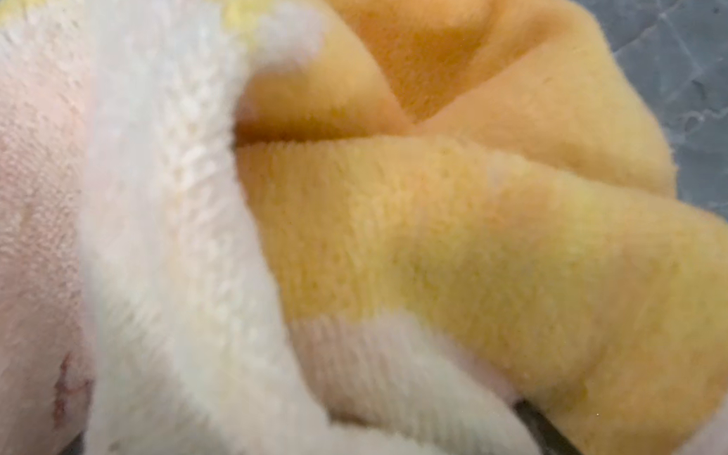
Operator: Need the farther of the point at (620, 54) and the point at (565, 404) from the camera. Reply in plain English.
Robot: The point at (620, 54), I'd say.
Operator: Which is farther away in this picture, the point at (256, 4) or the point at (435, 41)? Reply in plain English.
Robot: I think the point at (435, 41).
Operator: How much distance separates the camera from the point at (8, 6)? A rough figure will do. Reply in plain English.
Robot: Depth: 66 mm.
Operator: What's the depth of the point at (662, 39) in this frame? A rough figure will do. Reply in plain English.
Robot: The depth is 118 mm.
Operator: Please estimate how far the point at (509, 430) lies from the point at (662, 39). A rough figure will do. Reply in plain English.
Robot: My estimate is 95 mm.
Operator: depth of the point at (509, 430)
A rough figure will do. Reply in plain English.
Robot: 83 mm, roughly.
